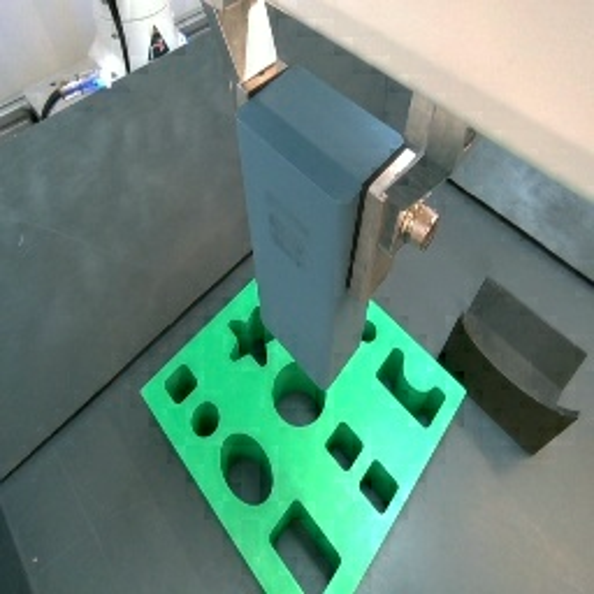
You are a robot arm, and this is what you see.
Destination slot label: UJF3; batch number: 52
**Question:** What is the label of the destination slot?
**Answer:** The destination slot label is UJF3.

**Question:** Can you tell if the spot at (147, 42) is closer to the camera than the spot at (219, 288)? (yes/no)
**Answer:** No

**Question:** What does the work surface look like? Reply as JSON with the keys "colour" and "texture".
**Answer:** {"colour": "dark grey", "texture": "smooth"}

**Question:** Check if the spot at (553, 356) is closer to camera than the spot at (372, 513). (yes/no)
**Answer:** No

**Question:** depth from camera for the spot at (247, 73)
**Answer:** Roughly 0.131 meters

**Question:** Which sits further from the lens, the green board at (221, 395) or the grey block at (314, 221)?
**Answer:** The green board

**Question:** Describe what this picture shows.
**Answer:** A gripper holds a blue-grey block above a green board with cutouts of various shapes, with a dark curved block lying to the right.

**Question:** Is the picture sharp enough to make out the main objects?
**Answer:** Yes, the main objects are easy to make out, though the image is a little soft.

